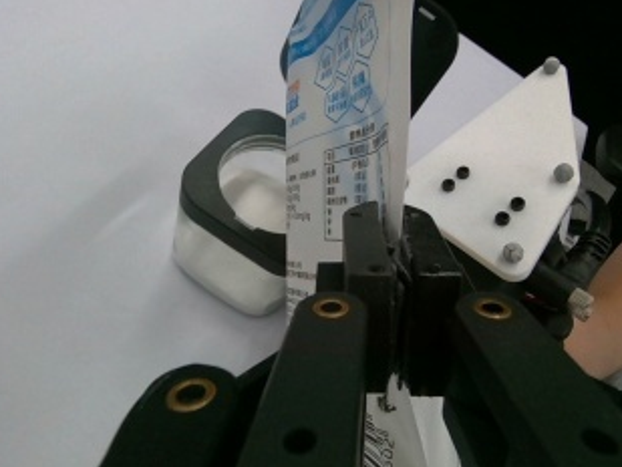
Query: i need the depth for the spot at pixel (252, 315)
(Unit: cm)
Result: 26.2 centimeters
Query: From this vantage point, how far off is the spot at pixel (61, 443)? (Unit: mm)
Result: 206 millimeters
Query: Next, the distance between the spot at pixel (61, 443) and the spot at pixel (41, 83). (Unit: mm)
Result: 220 millimeters
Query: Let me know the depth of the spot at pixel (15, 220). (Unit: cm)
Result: 24.7 centimeters
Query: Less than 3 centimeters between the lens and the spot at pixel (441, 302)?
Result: nope
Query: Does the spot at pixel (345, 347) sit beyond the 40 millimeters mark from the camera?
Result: yep
